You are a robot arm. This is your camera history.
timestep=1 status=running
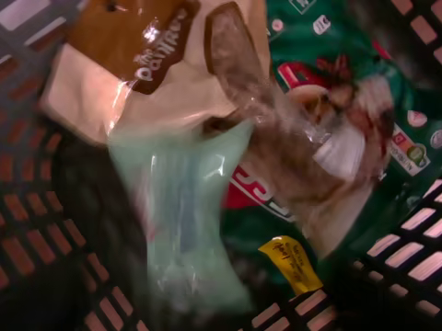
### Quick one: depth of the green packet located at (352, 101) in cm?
20.0

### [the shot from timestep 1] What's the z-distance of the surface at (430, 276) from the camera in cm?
17.4

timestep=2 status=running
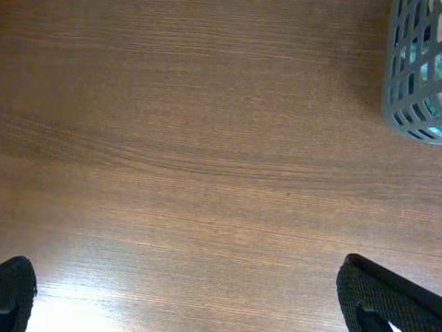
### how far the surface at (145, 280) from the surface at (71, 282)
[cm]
11.1

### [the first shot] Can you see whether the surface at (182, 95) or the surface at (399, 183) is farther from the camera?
surface at (399, 183)

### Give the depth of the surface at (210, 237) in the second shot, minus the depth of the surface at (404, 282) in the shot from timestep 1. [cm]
22.6

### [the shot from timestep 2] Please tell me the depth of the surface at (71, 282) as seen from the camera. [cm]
41.3

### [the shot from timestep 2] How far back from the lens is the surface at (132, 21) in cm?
42.5

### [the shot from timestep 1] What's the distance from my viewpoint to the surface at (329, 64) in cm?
22.0

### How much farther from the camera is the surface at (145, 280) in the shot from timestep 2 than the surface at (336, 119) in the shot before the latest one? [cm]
21.8

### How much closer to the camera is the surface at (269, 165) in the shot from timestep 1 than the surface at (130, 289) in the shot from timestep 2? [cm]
21.3

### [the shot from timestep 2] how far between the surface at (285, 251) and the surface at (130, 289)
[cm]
22.1

